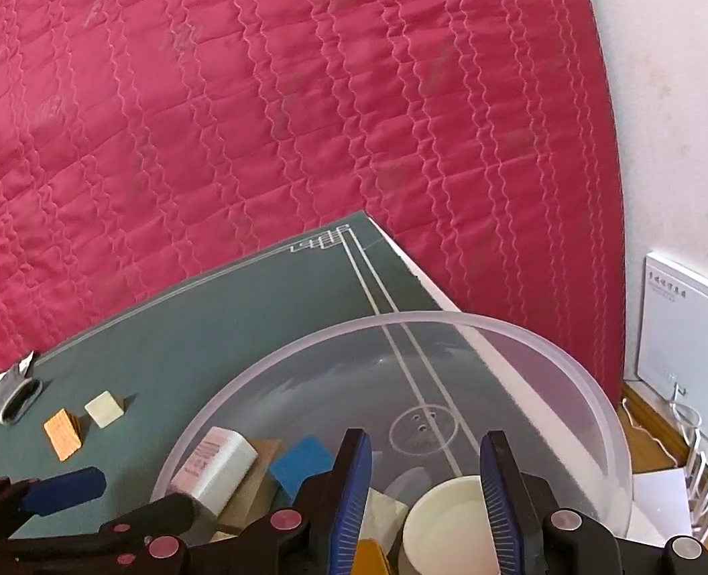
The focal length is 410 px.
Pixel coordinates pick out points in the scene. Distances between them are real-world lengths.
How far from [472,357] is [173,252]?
507 millimetres

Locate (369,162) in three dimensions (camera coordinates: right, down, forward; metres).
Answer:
(0.019, -0.187, 0.598)

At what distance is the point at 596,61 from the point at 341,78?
0.461 meters

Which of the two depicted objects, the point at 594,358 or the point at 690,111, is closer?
the point at 690,111

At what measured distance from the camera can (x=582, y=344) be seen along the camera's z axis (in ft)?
2.560

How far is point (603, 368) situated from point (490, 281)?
421 millimetres

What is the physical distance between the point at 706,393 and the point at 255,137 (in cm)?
90.8

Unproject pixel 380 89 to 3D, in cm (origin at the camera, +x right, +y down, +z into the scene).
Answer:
(2.9, -29.2, 56.0)

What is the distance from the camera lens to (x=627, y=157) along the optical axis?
2.100 ft

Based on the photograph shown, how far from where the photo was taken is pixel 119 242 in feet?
1.878

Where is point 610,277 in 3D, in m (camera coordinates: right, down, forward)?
(0.525, -0.032, 0.738)

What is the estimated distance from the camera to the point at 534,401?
0.199 meters

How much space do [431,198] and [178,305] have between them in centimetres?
40.0

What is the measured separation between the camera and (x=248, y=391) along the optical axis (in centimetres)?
24.4

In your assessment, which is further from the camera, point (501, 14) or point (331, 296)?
point (501, 14)

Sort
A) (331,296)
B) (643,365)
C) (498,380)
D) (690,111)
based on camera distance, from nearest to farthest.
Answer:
1. (498,380)
2. (331,296)
3. (690,111)
4. (643,365)

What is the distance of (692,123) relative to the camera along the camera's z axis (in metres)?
0.463

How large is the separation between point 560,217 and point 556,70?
268 millimetres

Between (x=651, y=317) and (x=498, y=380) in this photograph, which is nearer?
(x=498, y=380)

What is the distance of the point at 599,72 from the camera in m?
0.585

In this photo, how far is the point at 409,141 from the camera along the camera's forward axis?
1.949ft

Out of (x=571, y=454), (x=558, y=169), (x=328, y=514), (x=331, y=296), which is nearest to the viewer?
(x=328, y=514)

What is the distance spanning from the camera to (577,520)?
0.210 feet
